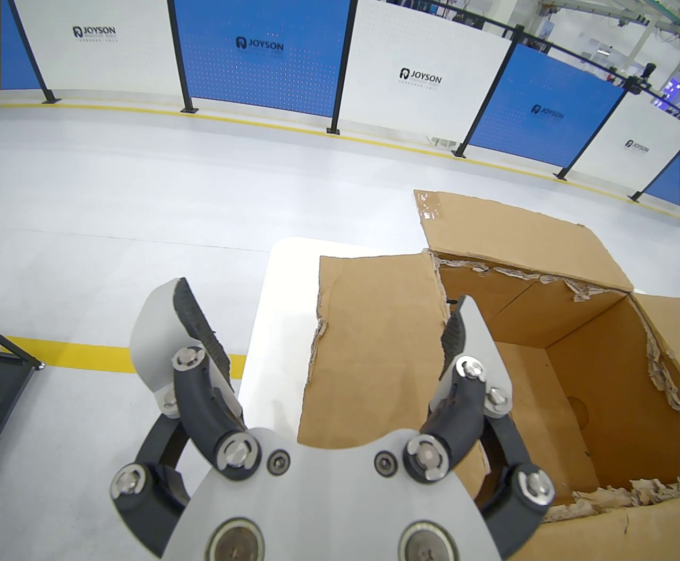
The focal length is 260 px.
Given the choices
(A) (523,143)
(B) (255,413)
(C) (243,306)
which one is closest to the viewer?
(B) (255,413)

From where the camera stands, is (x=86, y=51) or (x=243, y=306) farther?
(x=86, y=51)

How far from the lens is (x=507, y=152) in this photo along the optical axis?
8.922 ft

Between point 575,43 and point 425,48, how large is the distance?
1398 mm

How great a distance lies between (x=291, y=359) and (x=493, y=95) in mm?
3203

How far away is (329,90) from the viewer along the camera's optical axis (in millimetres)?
2286

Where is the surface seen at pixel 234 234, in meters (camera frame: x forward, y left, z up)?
(1.385, 0.520, 0.287)

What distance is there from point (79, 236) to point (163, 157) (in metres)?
0.867

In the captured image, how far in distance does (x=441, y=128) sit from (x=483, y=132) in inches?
18.04

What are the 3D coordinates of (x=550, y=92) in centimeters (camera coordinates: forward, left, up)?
(225.1, -215.1, 189.4)

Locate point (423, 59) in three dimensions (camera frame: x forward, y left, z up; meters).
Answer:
(2.109, -0.821, 1.991)

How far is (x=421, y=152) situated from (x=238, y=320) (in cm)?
261.6

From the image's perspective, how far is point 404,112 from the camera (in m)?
2.433

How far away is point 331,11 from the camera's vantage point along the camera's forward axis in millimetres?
1864

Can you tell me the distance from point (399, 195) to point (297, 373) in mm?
1955

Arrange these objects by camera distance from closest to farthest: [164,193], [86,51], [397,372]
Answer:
[397,372] → [164,193] → [86,51]

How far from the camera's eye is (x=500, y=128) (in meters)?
2.530

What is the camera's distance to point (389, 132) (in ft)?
8.512

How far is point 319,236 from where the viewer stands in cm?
149.4

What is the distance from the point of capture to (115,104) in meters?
2.149

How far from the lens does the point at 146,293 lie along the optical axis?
3.539ft

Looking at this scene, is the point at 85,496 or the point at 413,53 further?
the point at 413,53
